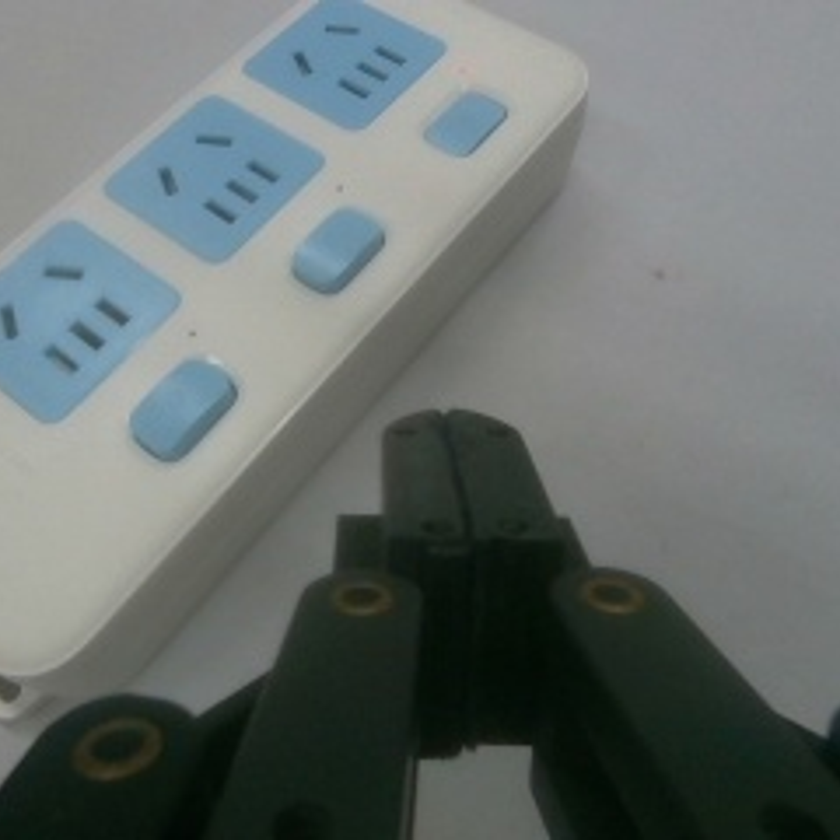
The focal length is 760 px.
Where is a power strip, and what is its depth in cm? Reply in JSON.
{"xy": [197, 299], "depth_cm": 14.1}
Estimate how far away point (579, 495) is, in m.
0.154
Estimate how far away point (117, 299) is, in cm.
14.2
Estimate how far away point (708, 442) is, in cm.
15.8
